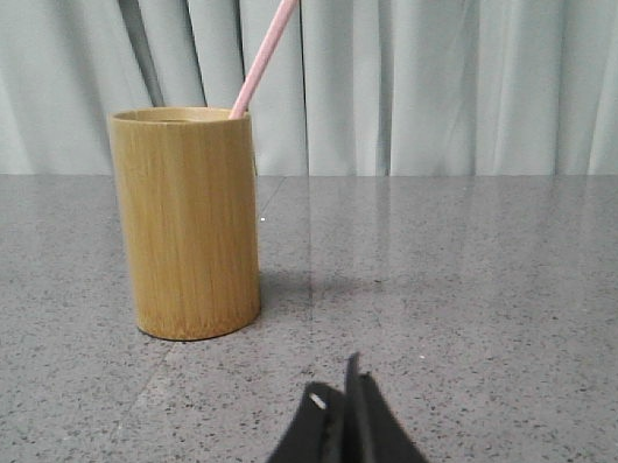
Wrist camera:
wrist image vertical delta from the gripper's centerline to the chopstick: Up 2.6 inches
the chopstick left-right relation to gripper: Left
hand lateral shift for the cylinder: Left 3.3 inches
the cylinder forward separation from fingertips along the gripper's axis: 8.4 inches
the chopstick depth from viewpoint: 12.7 inches
